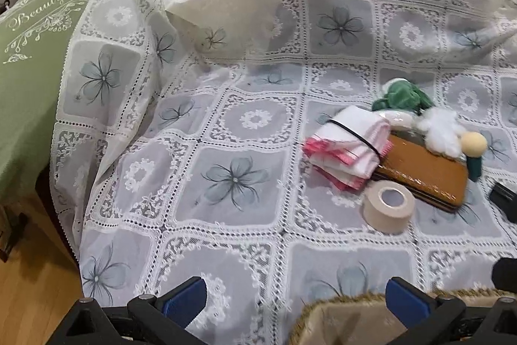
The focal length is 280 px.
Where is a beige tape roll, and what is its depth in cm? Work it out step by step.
Location: (389, 206)
Edge pixels: (362, 200), (413, 214)
Apparent size = √((413 − 362)² + (214 − 200)²) = 53 px
Actual size ≈ 4.9 cm
Distance from the camera = focal length × actual size / apparent size = 280 × 4.9 / 53 = 25.9 cm
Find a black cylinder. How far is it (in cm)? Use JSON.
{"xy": [510, 203], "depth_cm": 25.6}
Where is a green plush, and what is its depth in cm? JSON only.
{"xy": [402, 96], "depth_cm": 34.5}
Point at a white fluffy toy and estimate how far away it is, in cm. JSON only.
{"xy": [443, 132], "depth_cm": 30.2}
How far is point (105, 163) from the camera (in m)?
0.290
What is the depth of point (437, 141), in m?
0.293
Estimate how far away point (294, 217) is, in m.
0.258
